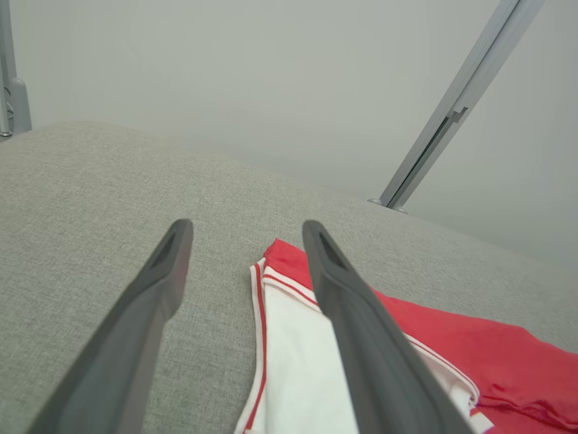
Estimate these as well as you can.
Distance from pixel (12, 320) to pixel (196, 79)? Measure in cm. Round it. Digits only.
62
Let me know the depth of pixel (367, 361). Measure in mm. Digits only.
64
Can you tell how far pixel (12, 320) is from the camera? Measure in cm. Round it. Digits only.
16
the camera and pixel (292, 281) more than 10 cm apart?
Yes.
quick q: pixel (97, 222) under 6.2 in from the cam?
No.
